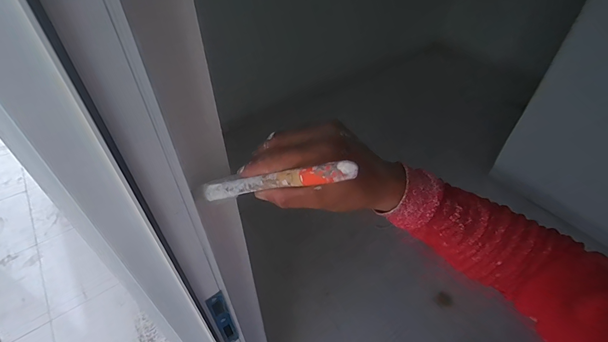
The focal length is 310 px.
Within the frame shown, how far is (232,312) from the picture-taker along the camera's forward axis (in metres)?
0.457

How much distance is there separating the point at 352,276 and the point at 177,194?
119.4cm

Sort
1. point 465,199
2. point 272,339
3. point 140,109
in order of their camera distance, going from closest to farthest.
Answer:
point 140,109, point 465,199, point 272,339

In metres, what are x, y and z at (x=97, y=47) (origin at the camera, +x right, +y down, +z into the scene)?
(-0.118, -0.071, 0.179)

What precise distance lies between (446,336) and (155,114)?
1.340 meters

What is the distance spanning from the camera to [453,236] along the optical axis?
1.036ft

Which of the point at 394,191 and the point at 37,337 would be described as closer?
the point at 394,191

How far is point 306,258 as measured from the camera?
136.6 cm

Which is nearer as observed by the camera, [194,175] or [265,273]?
[194,175]

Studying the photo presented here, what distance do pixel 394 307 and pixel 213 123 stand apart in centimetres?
123.2

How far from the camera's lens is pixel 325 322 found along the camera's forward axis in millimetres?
1305

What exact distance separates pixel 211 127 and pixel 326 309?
1208mm

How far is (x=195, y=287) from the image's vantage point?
36.5 cm

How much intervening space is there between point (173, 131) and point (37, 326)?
1689mm

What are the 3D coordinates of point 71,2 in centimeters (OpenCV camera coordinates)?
(-11.9, -8.6, 16.1)

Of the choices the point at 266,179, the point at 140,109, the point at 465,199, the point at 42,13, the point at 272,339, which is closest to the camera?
the point at 42,13

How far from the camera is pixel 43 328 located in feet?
4.514

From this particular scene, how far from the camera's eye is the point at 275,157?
0.867ft

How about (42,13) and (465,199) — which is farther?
(465,199)

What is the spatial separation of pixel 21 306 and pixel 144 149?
182.0 cm

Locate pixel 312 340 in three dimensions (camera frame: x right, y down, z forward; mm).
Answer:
(34, 686, 1267)

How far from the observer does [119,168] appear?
0.216m

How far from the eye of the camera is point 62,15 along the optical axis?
0.161 m
